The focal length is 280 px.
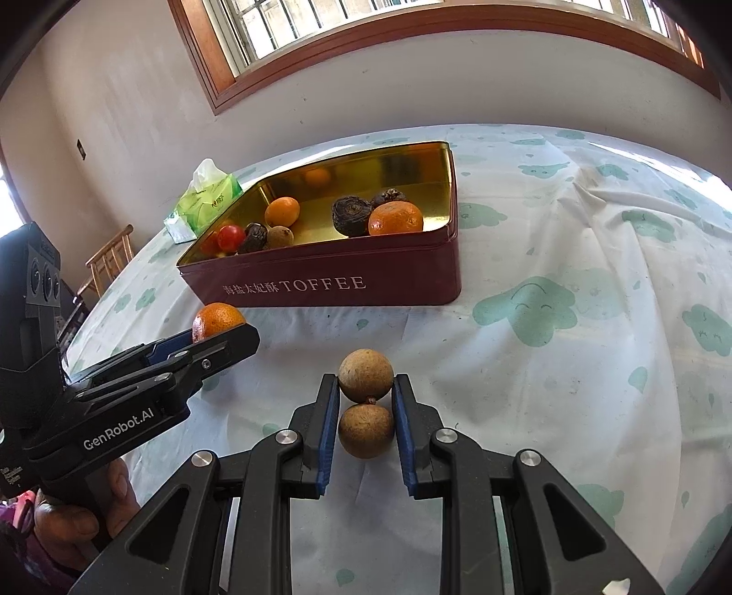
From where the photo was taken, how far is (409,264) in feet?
0.482

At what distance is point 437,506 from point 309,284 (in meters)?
0.145

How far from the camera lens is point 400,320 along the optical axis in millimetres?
165

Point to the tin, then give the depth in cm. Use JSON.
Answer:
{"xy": [330, 284], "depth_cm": 17.4}

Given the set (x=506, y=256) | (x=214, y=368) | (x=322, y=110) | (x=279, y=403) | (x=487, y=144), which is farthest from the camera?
(x=322, y=110)

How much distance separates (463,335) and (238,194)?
18.52 inches

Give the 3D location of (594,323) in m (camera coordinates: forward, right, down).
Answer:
(0.120, 0.130, 0.007)

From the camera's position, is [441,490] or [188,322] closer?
[441,490]

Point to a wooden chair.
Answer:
[110,261]

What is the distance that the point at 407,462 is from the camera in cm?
7.3

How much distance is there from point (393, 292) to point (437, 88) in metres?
0.596

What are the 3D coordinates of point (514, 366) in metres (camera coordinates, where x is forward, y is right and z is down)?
(0.124, 0.074, 0.027)

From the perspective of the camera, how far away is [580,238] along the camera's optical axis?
16.3 cm

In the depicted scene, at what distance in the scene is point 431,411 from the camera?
0.092 metres

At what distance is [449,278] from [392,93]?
0.618 metres

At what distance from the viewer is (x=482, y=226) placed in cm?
20.5

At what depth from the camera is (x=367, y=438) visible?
3.84 inches

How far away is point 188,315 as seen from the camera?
0.792 feet
